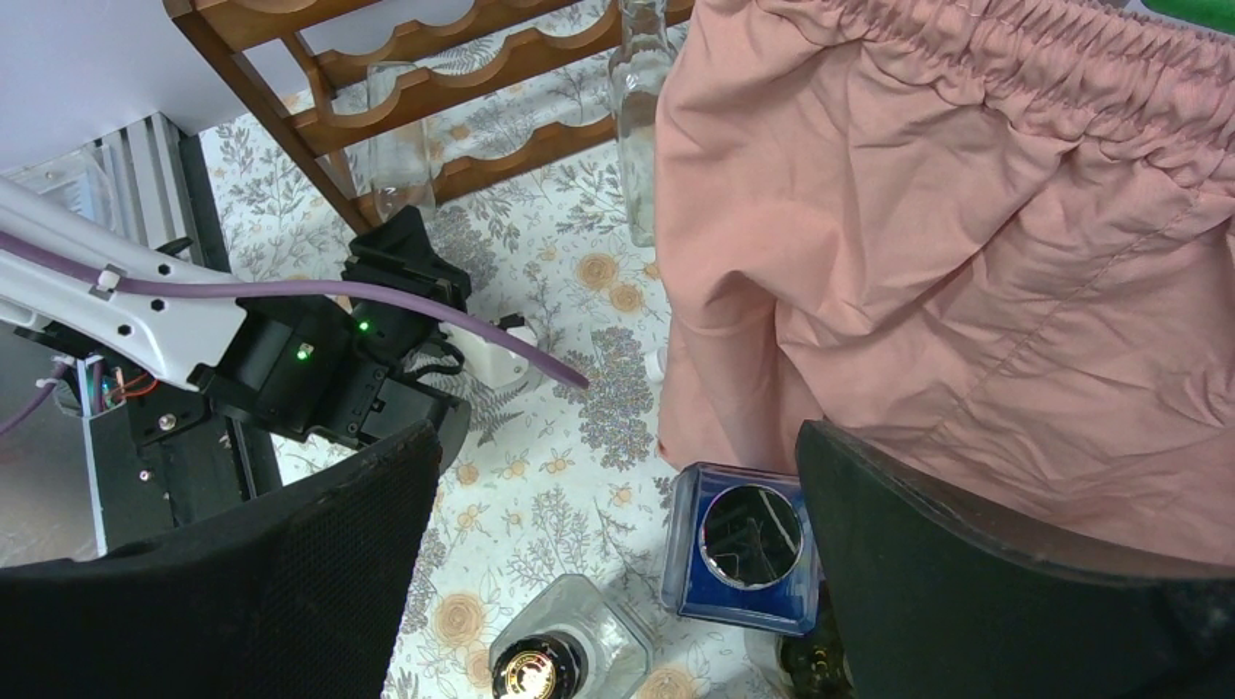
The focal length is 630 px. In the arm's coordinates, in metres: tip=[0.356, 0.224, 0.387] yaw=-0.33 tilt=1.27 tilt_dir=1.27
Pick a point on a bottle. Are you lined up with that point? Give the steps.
Bottle: pixel (641, 61)
Spot straight below the gripper: (662, 562)
Gap right in the image ≈ -0.002 m
Gap up in the image ≈ 0.311 m
Image right, in the arm's axes = (cos(yaw), sin(yaw)) = (cos(-0.33), sin(-0.33)) = (0.946, -0.324)
Image up, in the arm's axes = (-sin(yaw), cos(yaw)) = (0.324, 0.946)
Move = gap right × image right + gap up × image up = -0.002 × (0.946, -0.324) + 0.311 × (0.324, 0.946) = (0.099, 0.295) m
Goal = tip + move = (0.356, 0.224) + (0.099, 0.295) = (0.455, 0.519) m
Distance to move = √(0.099² + 0.295²) = 0.311 m
Lined up (within 0.02 m)? 0.311 ≥ 0.02, so no
